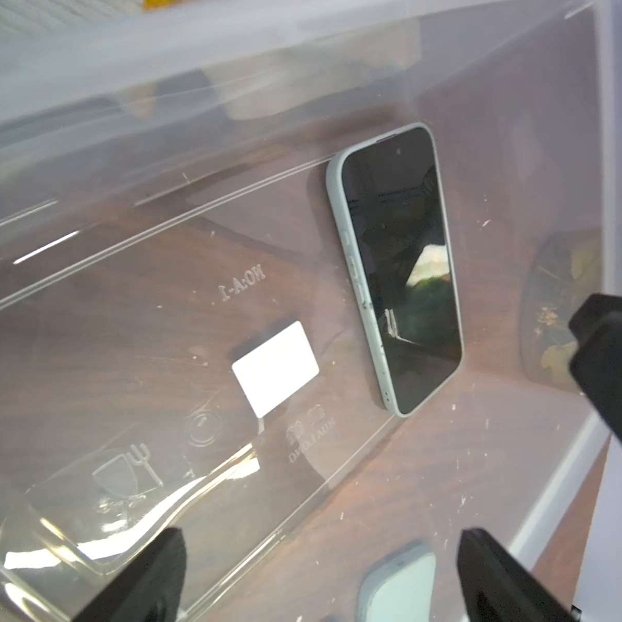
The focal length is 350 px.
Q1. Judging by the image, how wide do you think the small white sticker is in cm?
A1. 4.1 cm.

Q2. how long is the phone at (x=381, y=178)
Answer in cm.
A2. 15.7 cm.

